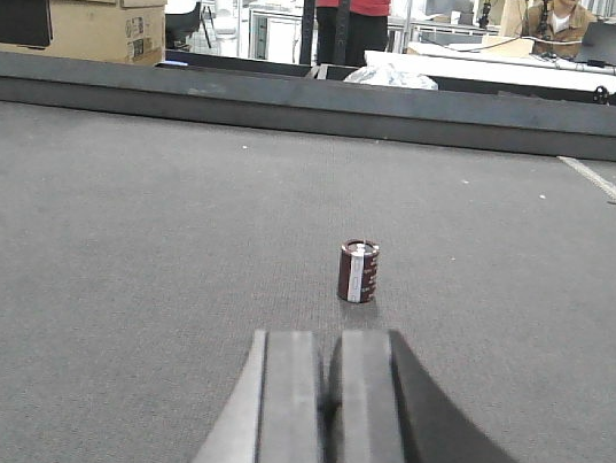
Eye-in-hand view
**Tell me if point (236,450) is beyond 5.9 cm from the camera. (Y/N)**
Y.

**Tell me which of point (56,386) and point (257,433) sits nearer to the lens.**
point (257,433)

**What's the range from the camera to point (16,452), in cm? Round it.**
29

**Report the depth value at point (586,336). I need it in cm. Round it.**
42

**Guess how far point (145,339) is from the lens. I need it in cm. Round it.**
38

